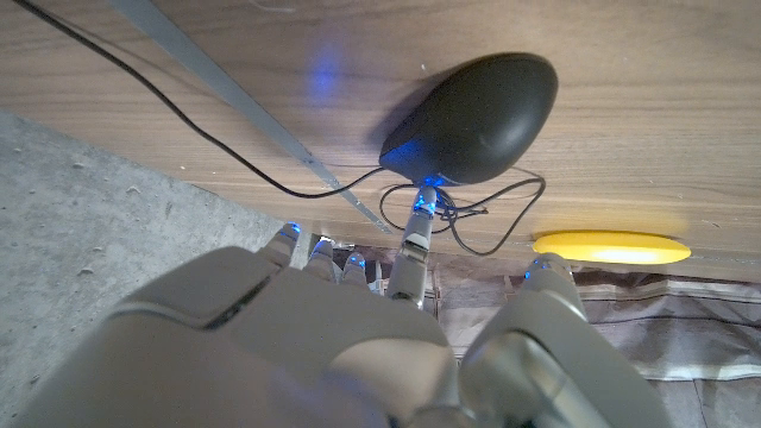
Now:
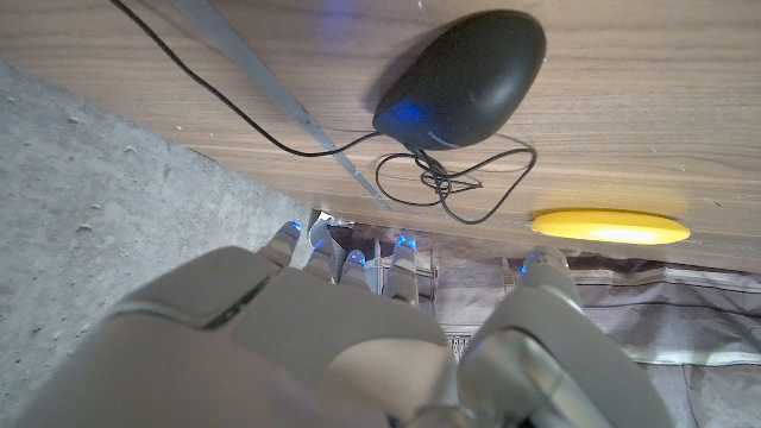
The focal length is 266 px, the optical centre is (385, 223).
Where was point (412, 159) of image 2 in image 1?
[416, 190]
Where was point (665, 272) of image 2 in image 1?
[667, 285]
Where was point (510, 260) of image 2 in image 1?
[512, 278]
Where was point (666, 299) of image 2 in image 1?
[671, 312]
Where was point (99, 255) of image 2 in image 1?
[99, 297]
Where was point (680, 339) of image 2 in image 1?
[689, 353]
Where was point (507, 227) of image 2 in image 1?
[508, 247]
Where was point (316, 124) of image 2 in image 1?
[319, 163]
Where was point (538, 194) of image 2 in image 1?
[538, 218]
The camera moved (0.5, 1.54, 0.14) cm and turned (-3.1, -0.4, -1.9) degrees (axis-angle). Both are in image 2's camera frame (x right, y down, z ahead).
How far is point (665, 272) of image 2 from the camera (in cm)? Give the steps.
In image 1: (667, 285)
Lens distortion: small
Corrected for the turn = (667, 285) rotated by (3.1, 0.4, 1.9) degrees = (666, 280)
Parallax in y = 280 - 272 = 8 px, too small to triangulate
Depth by eye ≈ 64.1 cm
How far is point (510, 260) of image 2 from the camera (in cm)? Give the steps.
In image 1: (512, 278)
Lens distortion: small
Corrected for the turn = (512, 278) rotated by (3.1, 0.4, 1.9) degrees = (511, 267)
Parallax in y = 267 - 260 = 7 px, too small to triangulate
Depth by eye ≈ 68.7 cm
